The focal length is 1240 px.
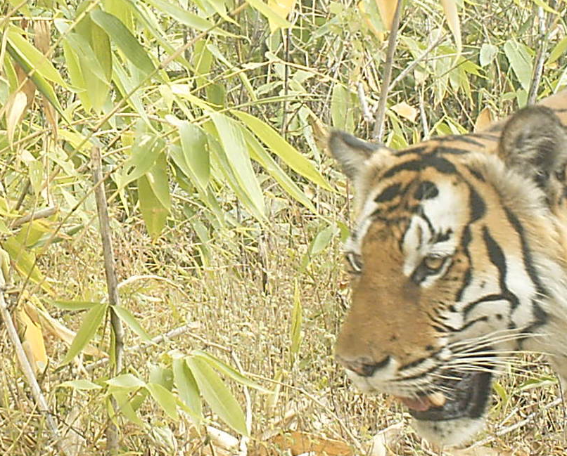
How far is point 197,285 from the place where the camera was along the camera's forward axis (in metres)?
4.32

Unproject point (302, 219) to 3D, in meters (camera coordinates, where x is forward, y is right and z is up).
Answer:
(4.56, 0.07, 0.03)

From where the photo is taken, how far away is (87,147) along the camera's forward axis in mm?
3181

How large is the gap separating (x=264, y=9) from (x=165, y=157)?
3.02 ft

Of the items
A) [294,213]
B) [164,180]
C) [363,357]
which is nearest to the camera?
[363,357]

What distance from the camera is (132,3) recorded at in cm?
274

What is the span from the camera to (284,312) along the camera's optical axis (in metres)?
4.02

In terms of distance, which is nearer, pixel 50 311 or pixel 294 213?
pixel 50 311

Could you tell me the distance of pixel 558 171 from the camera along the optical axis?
237 cm

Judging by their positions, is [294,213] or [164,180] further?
[294,213]

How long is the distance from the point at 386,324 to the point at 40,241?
3.73ft

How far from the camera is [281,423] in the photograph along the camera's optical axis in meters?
3.62

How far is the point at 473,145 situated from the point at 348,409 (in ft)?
4.88

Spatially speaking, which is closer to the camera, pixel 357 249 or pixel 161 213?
pixel 357 249

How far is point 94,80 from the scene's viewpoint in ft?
8.99

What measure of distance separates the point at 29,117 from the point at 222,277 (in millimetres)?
910

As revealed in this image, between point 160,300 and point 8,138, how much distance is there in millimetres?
916

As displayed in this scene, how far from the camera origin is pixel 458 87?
4576 mm

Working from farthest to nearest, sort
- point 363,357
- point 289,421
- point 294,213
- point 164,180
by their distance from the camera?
point 294,213
point 289,421
point 164,180
point 363,357

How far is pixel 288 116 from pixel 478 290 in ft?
7.93

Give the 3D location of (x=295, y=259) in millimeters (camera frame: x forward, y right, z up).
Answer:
(4220, 41, -107)

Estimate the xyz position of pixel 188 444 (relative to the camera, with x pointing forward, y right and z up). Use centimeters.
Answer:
(357, -26, -61)

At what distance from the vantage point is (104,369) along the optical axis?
3.27 m
